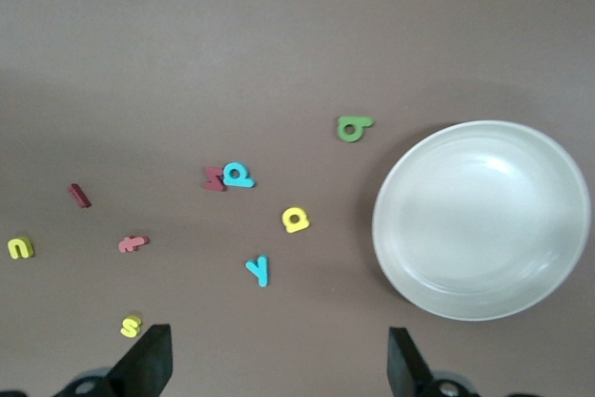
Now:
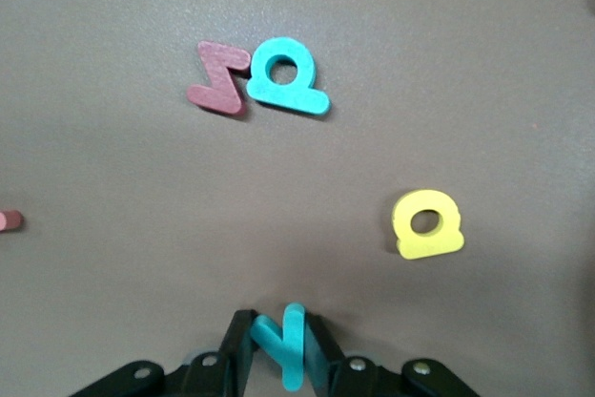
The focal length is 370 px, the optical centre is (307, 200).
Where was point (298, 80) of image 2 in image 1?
[241, 176]
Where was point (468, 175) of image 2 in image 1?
[307, 200]
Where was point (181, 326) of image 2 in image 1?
[214, 270]
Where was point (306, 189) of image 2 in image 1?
[251, 213]
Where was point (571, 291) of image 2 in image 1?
[350, 236]
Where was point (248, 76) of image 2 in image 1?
[223, 177]
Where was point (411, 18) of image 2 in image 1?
[276, 149]
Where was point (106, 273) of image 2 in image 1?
[183, 254]
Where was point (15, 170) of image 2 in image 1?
[142, 220]
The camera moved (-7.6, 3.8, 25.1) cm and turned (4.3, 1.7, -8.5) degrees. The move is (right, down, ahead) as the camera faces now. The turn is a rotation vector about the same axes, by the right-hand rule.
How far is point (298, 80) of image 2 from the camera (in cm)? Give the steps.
In image 1: (241, 176)
Lens distortion: small
With the camera's turn undone = (241, 176) rotated by (-4.3, -1.7, 8.5) degrees = (232, 193)
Shift in y = 193 - 80 = 113 px
Pixels from centre = 193 - 200 = -7 px
Depth = (focal length × move down - pixels from centre × move ahead) / shift = (370 × 3.8 - (-7) × 25.1) / 113 = (1406 - (-175.7)) / 113 = 1581.7 / 113 = 14.0 cm
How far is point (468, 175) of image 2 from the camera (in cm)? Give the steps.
In image 1: (307, 200)
Lens distortion: small
With the camera's turn undone = (307, 200) rotated by (-4.3, -1.7, 8.5) degrees = (294, 227)
Shift in x = 294 - 468 = -174 px
Pixels from centre = 294 - 307 = -13 px
Depth = (focal length × move right - pixels from centre × move ahead) / shift = (370 × (-7.6) - (-13) × 25.1) / (-174) = (-2812 - (-326.3)) / (-174) = -2485.7 / (-174) = 14.3 cm
